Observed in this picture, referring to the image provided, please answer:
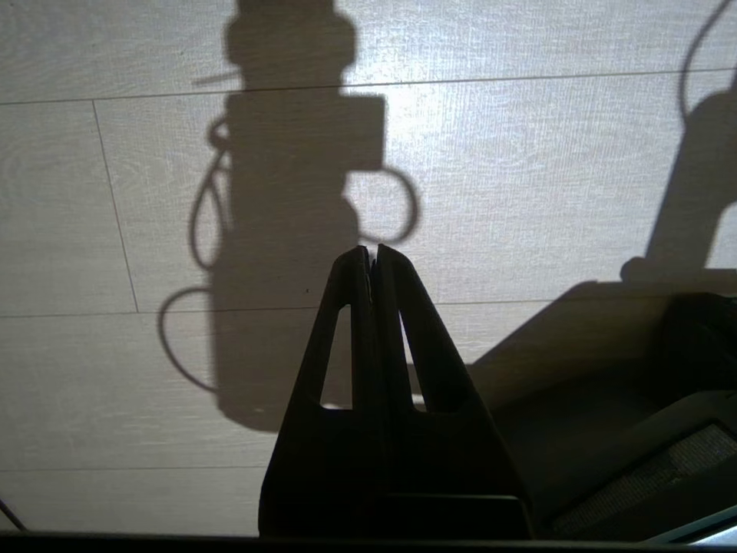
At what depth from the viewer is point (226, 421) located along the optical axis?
0.518m

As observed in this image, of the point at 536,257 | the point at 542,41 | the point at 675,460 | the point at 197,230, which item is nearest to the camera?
the point at 675,460

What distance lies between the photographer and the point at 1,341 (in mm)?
470

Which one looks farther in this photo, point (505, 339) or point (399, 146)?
point (505, 339)

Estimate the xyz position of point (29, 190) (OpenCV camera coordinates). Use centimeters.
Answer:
(-29.8, -7.5, 41.5)

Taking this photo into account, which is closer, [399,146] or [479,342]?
[399,146]

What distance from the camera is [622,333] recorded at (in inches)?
19.63

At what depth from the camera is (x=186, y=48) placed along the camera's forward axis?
38.2 centimetres

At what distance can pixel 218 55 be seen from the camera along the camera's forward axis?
0.385 metres

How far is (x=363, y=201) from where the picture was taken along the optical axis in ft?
1.432

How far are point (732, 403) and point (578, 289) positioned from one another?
181 millimetres

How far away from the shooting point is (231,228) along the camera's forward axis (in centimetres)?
43.8

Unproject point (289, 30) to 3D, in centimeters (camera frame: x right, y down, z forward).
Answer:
(-6.1, -18.9, 38.3)

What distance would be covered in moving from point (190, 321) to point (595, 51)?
414 millimetres

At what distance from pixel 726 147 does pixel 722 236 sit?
0.261 ft

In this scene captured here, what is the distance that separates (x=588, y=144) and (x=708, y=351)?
0.191 m

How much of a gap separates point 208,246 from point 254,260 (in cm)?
4.3

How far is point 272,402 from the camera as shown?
1.675ft

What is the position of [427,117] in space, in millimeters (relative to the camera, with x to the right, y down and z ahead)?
(47, -129, 414)

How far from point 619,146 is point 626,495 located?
0.900ft

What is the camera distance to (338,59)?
0.393 meters

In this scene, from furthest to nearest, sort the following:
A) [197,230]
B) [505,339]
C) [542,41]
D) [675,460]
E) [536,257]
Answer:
[505,339], [536,257], [197,230], [542,41], [675,460]

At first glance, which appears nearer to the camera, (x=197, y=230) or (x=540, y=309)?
(x=197, y=230)
